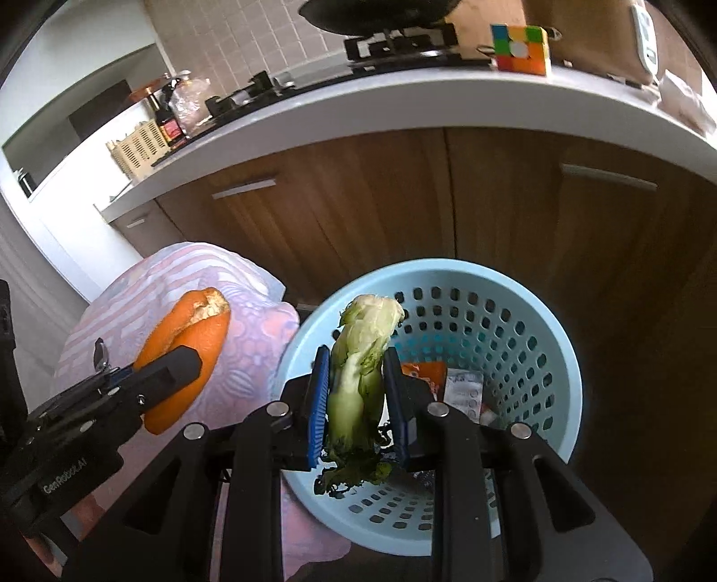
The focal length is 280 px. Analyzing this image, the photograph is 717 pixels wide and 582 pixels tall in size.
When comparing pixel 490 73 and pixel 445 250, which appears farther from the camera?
pixel 445 250

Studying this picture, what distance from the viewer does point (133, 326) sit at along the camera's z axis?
0.928 ft

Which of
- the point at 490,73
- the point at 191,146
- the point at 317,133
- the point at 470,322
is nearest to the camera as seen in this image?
the point at 490,73

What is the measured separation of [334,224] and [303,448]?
36.7cm

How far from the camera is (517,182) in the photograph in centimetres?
25.3

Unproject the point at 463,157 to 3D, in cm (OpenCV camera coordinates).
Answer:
(11.3, -14.3, 25.6)

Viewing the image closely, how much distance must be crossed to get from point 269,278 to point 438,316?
0.882 ft

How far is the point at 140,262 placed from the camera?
392 mm

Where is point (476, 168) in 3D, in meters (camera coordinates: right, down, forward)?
(0.130, -0.134, 0.261)

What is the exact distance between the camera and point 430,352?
1.220 ft

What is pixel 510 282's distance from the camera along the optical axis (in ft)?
0.766

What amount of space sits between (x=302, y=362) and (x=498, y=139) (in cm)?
30.0

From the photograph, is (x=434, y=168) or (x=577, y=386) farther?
(x=434, y=168)

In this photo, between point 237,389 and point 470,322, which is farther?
point 470,322

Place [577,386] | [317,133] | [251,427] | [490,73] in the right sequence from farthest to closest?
[317,133] > [490,73] > [577,386] > [251,427]

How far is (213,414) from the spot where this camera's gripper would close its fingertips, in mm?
146

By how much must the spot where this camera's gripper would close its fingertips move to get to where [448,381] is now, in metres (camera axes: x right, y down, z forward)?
(0.121, 0.085, 0.214)

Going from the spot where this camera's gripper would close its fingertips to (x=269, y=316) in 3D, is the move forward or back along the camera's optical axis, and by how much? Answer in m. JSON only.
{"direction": "forward", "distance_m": 0.136}

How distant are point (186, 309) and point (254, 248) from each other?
0.421m

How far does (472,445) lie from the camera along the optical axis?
0.061 metres

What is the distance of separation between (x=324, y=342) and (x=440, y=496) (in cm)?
24.1

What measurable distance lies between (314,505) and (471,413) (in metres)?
0.235

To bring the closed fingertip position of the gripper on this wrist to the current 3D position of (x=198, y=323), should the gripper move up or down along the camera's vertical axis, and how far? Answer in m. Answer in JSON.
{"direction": "up", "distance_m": 0.020}

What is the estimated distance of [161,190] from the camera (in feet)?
1.375

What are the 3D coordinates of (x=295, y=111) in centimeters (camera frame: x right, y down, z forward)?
(-6.8, -19.6, 25.0)

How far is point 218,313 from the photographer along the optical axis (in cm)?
13.0

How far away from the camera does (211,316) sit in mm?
127
